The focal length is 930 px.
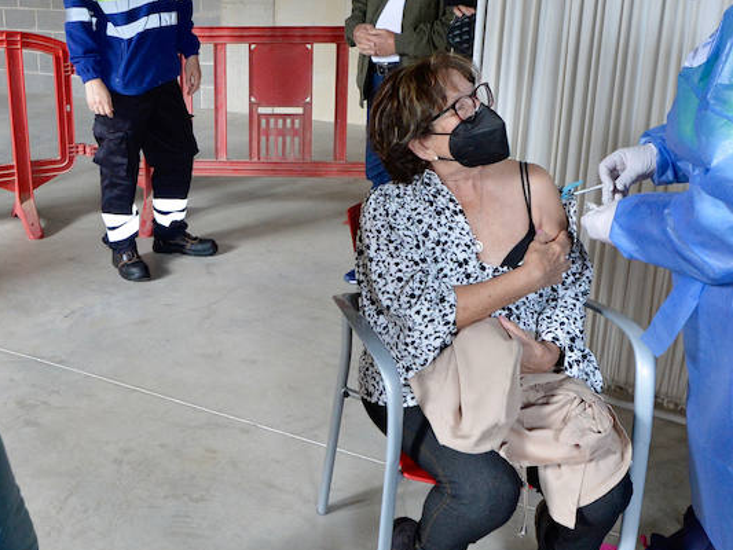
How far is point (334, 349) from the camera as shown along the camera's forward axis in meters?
3.38

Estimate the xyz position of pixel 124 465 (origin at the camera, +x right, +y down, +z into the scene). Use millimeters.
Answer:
(-683, 530, 2572)

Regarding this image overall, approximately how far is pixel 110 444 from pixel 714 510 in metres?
1.60

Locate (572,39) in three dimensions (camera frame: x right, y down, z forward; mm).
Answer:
(550, -652, 2628)

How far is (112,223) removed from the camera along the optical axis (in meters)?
3.87

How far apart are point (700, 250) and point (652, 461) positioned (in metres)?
1.36

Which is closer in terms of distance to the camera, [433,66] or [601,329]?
[433,66]

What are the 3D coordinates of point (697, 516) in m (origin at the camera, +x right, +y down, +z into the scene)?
(0.64, 0.47, 2.04)

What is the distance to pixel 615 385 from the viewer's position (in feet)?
9.94

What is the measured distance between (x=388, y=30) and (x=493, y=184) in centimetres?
194

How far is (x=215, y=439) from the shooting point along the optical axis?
2739mm

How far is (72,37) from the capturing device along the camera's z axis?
356cm

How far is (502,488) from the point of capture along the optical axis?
186 centimetres

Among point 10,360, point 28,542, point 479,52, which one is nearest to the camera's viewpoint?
point 28,542

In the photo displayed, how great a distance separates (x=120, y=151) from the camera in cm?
381

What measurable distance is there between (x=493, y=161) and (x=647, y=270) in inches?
42.0

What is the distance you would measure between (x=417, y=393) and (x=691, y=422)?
1.58 feet

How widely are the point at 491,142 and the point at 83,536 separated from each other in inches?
54.1

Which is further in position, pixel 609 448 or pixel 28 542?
pixel 609 448

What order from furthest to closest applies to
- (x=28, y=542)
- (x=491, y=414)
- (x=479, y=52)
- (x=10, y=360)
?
(x=10, y=360)
(x=479, y=52)
(x=491, y=414)
(x=28, y=542)

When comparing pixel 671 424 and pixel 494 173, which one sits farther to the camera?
pixel 671 424

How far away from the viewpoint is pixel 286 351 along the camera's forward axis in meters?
3.31

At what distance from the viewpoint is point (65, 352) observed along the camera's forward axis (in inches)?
126
